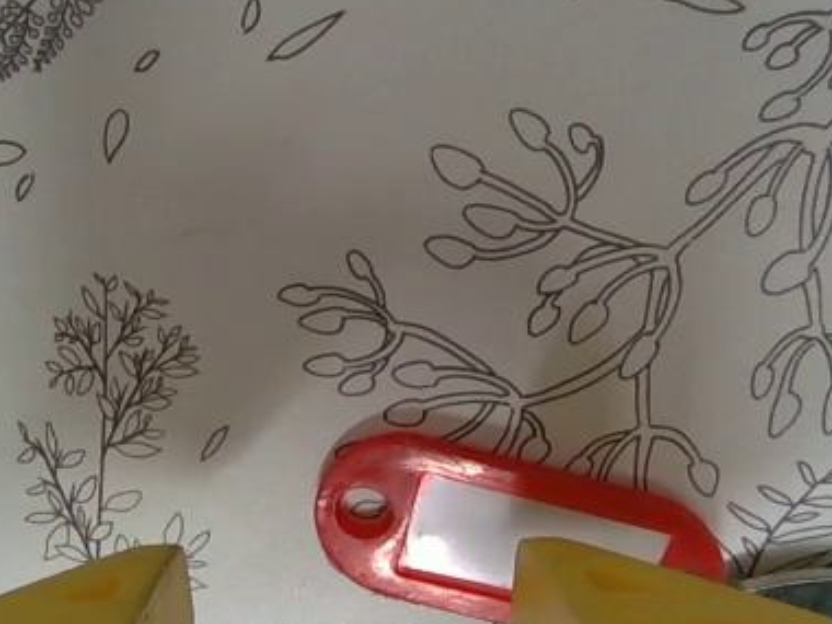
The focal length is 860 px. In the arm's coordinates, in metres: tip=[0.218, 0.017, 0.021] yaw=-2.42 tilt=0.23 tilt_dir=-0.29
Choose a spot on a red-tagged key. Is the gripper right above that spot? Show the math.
Red-tagged key: pixel (425, 517)
Spot straight below the gripper: (362, 519)
Gap right in the image ≈ 0.008 m
Gap up in the image ≈ 0.001 m
Image right, in the arm's axes = (cos(yaw), sin(yaw)) = (cos(-2.42), sin(-2.42)) = (-0.751, -0.661)
Image up, in the arm's axes = (-sin(yaw), cos(yaw)) = (0.661, -0.751)
Move = gap right × image right + gap up × image up = 0.008 × (-0.751, -0.661) + 0.001 × (0.661, -0.751) = (-0.005, -0.006) m
New position = tip + move = (0.218, 0.017) + (-0.005, -0.006) = (0.213, 0.011) m
Length of the move = √((-0.005)² + (-0.006)²) = 0.008 m
Lined up (within 0.02 m)? 0.008 < 0.02, so yes
